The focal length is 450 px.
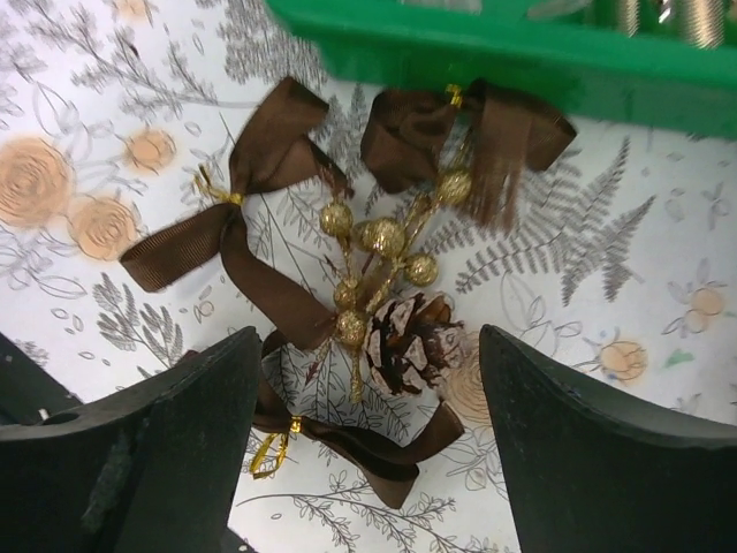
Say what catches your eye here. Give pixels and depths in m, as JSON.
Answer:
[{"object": "pinecone", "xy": [403, 340], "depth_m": 0.167}]

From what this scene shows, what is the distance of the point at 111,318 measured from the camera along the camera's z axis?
19.0 cm

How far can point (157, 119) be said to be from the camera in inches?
7.74

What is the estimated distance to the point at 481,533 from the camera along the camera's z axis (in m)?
0.181

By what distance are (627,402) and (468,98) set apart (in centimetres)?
13.4

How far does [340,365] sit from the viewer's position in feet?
0.614

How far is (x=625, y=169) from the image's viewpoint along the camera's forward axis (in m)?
0.194

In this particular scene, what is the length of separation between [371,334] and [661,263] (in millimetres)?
128

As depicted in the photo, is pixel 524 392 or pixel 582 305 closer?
pixel 524 392

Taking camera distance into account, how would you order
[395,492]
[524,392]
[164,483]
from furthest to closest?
[395,492], [524,392], [164,483]

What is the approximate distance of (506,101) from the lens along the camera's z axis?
172 millimetres

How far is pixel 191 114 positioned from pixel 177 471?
162 mm

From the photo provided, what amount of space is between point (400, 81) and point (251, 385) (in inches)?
5.14

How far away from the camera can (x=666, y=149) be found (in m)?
0.194

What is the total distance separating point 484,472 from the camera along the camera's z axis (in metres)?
0.183

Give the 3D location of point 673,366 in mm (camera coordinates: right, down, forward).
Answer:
(125, 36, 186)

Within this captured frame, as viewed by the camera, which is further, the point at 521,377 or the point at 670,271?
the point at 670,271

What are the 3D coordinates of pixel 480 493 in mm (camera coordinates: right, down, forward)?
(44, 86, 183)
